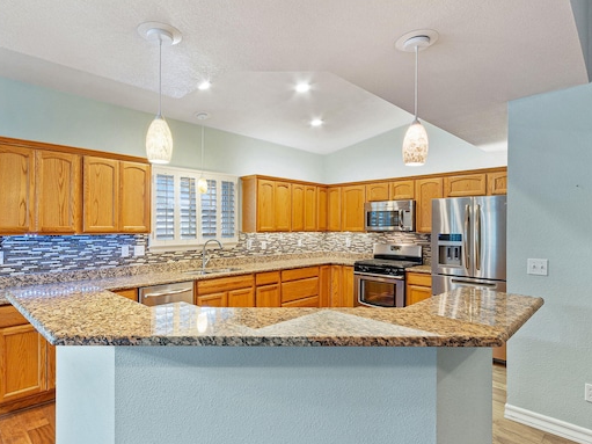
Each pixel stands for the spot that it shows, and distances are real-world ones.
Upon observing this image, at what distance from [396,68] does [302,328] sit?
166cm

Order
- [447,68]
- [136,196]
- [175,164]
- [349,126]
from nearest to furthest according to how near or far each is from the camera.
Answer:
1. [447,68]
2. [136,196]
3. [175,164]
4. [349,126]

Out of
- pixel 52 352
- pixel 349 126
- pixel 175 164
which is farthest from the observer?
pixel 349 126

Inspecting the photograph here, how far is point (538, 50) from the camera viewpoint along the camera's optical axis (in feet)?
6.34

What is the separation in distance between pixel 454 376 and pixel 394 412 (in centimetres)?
29

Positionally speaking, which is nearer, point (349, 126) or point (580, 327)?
point (580, 327)

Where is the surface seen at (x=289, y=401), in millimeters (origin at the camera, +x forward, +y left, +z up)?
(1313, 29, -668)

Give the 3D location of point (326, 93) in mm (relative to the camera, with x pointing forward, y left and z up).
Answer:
(3902, -326, 1428)

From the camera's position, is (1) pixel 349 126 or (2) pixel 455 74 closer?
(2) pixel 455 74

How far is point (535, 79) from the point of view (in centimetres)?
230

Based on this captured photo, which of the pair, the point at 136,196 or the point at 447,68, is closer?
the point at 447,68

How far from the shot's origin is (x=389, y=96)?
102 inches

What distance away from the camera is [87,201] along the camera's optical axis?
3.08m

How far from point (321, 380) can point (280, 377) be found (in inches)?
5.9

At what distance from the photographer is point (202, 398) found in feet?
4.22

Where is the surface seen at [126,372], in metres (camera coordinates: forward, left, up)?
(1.26, 0.62, -0.55)

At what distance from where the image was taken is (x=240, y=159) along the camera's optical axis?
4938 mm

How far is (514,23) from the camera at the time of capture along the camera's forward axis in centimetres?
166

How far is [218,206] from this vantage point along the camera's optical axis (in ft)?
15.1

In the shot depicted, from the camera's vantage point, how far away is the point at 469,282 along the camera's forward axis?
12.5 ft

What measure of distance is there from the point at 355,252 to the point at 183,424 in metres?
4.82

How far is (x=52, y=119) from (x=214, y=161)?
1.87 meters

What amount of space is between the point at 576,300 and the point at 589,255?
311 mm
